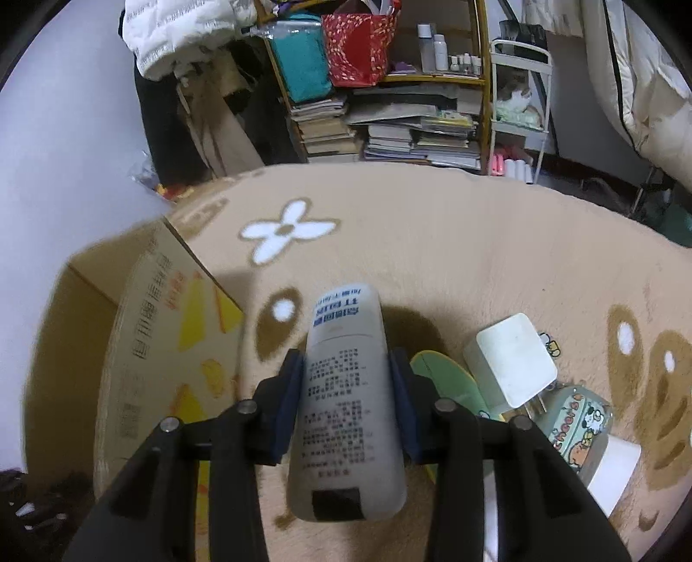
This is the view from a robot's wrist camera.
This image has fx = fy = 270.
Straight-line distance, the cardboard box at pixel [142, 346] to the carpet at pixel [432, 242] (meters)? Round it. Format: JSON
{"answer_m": 0.22}
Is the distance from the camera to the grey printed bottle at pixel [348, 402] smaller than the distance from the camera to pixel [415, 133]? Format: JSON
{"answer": true}
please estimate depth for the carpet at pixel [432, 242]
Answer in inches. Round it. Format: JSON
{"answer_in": 9}
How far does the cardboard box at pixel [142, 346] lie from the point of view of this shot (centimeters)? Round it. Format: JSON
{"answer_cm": 9}
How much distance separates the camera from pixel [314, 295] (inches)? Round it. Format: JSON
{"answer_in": 8}
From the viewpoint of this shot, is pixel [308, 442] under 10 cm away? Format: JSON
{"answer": true}
